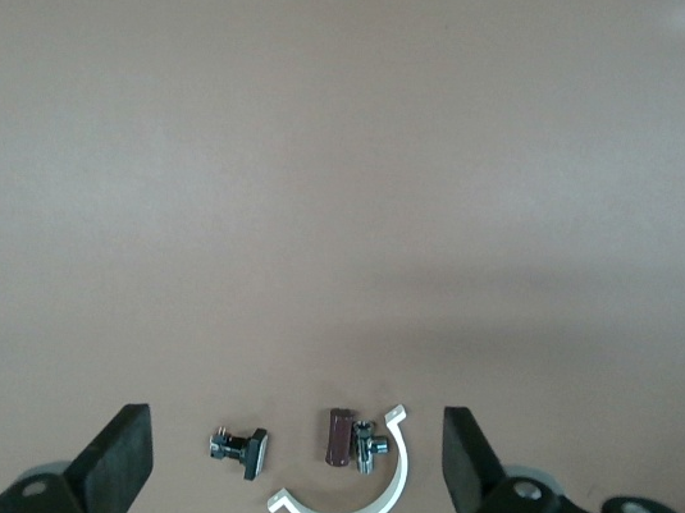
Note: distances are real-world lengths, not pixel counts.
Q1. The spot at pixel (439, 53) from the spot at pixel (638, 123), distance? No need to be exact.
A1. 10 inches

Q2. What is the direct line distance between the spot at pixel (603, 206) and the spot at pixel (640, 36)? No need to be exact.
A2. 8 inches

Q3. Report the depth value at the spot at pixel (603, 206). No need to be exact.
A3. 24 inches

